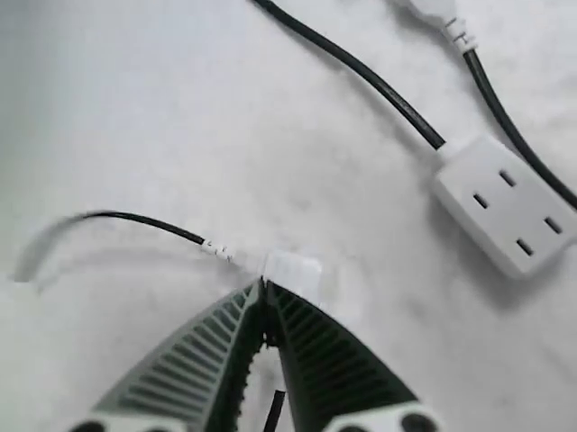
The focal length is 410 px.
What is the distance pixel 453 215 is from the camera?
15.2 cm

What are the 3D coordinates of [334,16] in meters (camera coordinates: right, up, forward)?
(0.021, 0.077, 0.164)

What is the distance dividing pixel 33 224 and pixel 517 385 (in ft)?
0.732

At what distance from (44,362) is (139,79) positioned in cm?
14.5

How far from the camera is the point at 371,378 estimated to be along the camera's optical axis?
0.090 metres

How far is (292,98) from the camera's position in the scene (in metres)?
0.167

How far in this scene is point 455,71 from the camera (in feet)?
0.502

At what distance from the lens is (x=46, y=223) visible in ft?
0.668

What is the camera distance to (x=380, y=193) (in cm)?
15.9

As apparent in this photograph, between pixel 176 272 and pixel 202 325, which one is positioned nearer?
pixel 202 325

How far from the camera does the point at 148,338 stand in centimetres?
18.7

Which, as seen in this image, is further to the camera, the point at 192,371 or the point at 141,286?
the point at 141,286

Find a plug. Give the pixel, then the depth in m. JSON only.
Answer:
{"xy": [290, 268], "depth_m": 0.161}

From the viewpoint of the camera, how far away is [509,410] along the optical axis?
14.8 cm

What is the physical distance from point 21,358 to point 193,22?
0.184 metres

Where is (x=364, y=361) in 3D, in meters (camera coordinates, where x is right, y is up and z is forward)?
(0.019, -0.035, 0.095)

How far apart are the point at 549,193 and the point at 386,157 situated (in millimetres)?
57

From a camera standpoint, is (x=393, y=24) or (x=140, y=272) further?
(x=140, y=272)
